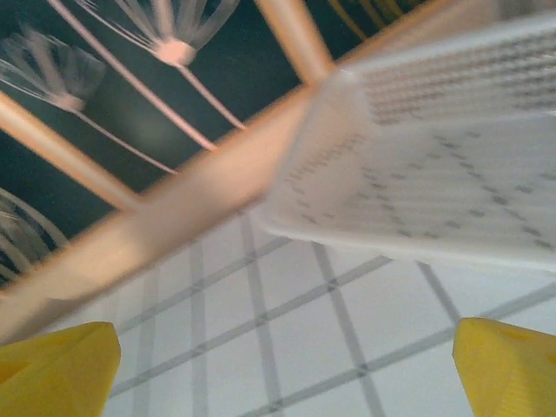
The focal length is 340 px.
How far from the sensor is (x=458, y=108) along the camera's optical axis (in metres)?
0.427

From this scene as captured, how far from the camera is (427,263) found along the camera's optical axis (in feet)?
1.165

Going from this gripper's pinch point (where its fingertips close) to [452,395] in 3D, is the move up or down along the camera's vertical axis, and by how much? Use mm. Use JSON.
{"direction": "down", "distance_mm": 118}

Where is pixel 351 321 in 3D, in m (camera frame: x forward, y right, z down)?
(0.365, 0.079, 0.116)

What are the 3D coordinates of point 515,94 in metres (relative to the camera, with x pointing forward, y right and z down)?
(0.386, 0.271, -0.134)

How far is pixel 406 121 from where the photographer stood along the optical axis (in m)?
0.470

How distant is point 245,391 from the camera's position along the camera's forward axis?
383 mm

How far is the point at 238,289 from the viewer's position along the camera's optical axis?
0.476 metres

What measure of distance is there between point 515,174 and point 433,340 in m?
0.196

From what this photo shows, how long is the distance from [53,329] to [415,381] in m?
0.687

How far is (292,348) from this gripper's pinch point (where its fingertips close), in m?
0.313

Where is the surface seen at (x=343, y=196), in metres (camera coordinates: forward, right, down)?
(0.469, 0.090, -0.021)

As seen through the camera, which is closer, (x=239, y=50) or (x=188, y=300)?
(x=239, y=50)

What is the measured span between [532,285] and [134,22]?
1.573 feet

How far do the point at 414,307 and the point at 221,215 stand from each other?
348 millimetres

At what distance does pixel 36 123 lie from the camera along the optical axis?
1.431ft

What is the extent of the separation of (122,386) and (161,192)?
0.289 meters

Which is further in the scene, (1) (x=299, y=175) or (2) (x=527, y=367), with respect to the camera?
(1) (x=299, y=175)

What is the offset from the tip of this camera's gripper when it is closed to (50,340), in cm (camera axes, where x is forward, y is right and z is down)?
(-1.4, -5.5, -0.4)

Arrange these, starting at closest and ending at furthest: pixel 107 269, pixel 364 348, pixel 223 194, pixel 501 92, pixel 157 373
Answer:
pixel 364 348 → pixel 501 92 → pixel 157 373 → pixel 223 194 → pixel 107 269

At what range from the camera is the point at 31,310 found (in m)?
0.670

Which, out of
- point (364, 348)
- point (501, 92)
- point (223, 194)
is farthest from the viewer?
point (223, 194)

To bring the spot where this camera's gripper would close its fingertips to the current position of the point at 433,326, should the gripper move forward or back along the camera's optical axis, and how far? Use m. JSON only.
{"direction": "forward", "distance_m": 0.226}

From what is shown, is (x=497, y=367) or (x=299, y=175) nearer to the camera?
(x=497, y=367)

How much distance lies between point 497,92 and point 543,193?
0.449 feet

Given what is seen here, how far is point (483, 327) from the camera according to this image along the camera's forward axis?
0.082 meters

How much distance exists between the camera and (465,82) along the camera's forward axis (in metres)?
0.407
